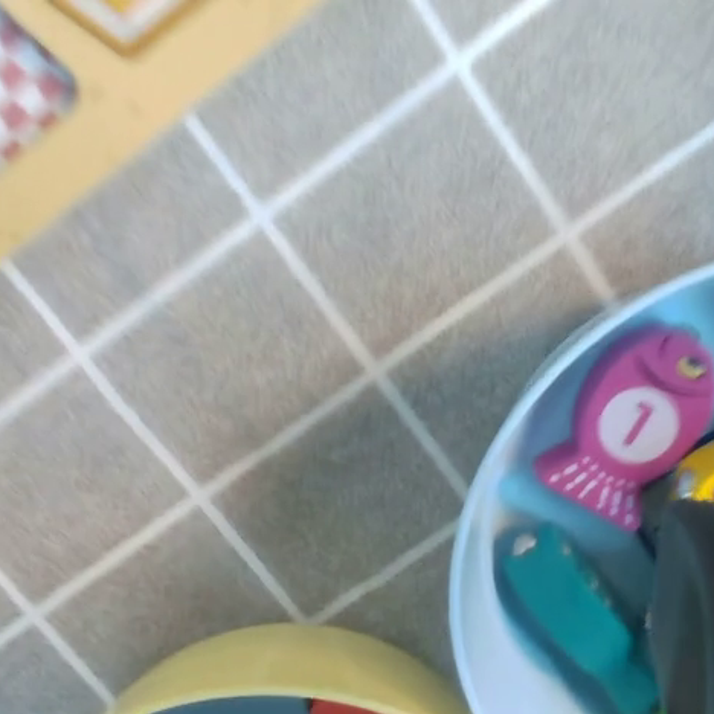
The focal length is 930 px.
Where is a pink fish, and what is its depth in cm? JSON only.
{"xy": [647, 400], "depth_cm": 18.0}
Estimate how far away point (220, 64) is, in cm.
17.9
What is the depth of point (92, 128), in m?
0.182
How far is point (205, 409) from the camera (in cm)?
19.7
